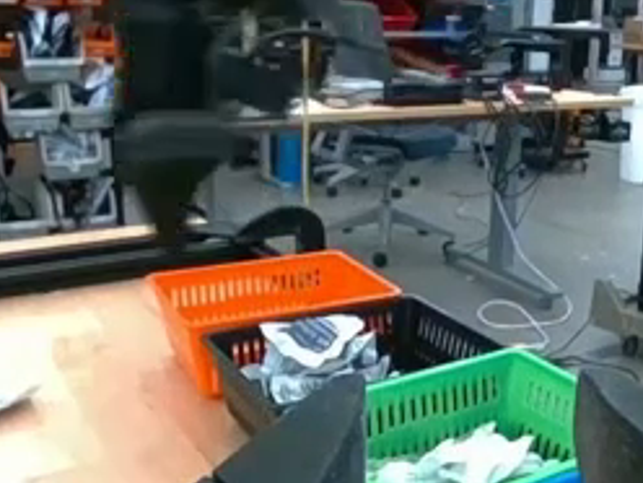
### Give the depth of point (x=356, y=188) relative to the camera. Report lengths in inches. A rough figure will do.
138 in.

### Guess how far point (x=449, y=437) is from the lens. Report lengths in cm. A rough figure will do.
46 cm.

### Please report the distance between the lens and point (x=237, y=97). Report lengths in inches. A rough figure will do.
22 in.

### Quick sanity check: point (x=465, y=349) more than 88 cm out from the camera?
No.

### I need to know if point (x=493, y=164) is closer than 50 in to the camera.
No.

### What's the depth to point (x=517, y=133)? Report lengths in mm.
2902 mm.

